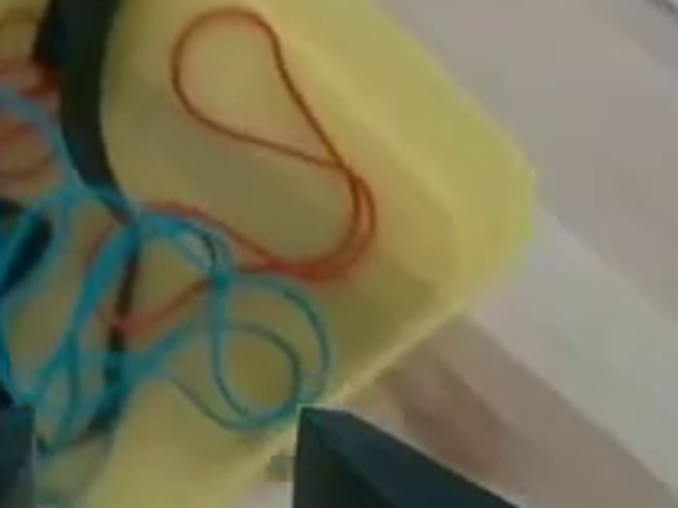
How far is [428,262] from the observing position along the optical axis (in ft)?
0.916

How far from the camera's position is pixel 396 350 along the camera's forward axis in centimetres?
27.7

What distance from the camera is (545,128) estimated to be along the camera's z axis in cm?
28.3

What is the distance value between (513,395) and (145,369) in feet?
0.303

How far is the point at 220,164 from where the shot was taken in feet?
0.942

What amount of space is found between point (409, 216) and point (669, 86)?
68mm

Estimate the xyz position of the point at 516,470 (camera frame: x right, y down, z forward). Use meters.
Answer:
(0.041, 0.053, 0.273)

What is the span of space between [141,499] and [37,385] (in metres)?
0.042

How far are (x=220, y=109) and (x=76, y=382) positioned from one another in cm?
8.3

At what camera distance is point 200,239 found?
280mm

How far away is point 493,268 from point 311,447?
0.574 feet

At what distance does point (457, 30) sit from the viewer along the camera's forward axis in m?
0.288

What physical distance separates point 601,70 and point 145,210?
0.391ft

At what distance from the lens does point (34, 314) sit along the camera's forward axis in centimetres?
28.5

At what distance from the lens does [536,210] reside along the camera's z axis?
0.281 meters

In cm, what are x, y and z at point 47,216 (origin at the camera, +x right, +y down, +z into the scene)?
(-8.0, -1.1, 28.3)

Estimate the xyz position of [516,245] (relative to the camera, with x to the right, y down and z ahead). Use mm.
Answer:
(42, -2, 280)

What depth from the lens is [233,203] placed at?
0.936 ft
